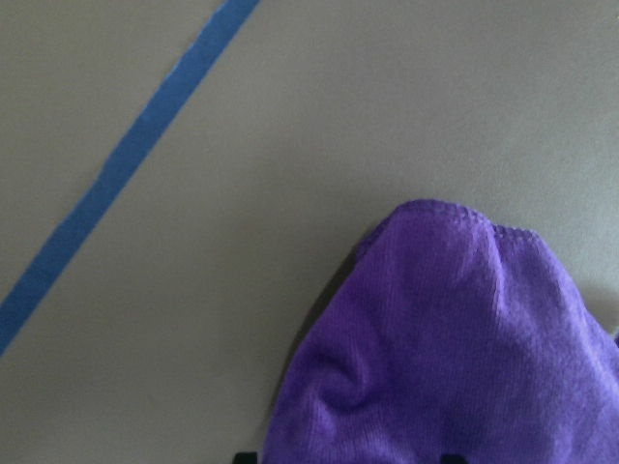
Operator: Tell me the distance between pixel <251, 147> and pixel <120, 444>. Use inches. Tell me briefly.
Robot: Straight-line distance, pixel <251, 147> to pixel <120, 444>: 4.8 inches.
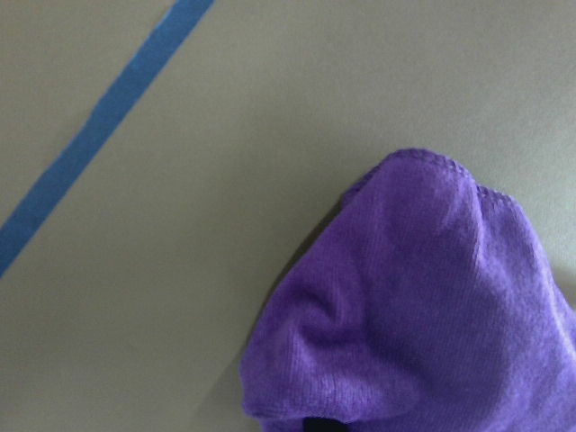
Operator: Tell me the distance between pixel <354, 223> and pixel <121, 364>. Use inches. Tell me briefly.
Robot: Straight-line distance, pixel <354, 223> to pixel <121, 364>: 4.2 inches.
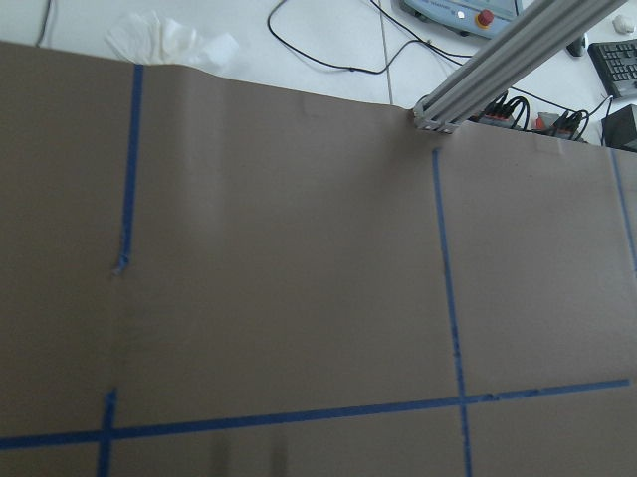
Operator: Tell me the distance between pixel <164, 93> and pixel <358, 88>. Use inches. Tell me briefly.
Robot: Straight-line distance, pixel <164, 93> to pixel <358, 88>: 14.0 inches.
